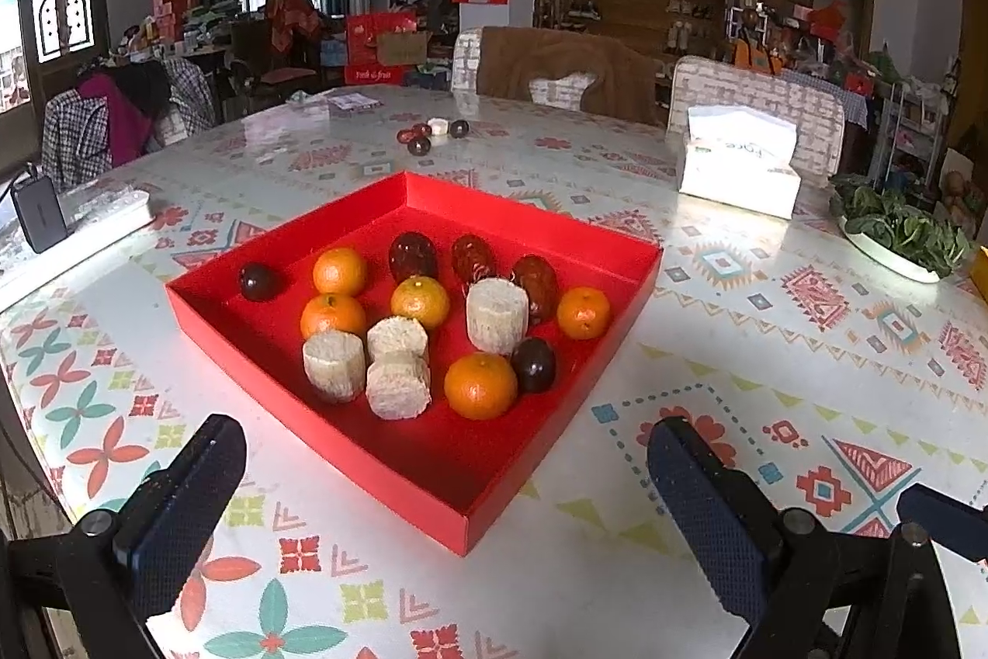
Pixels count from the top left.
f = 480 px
Query: Set the gripper width for the mandarins: how wide is it? Reply in plain English.
Result: Approximately 0.033 m.
Query: Depth check: which is nearer the camera, the red tray or the mandarins? Reply in plain English.
Result: That would be the red tray.
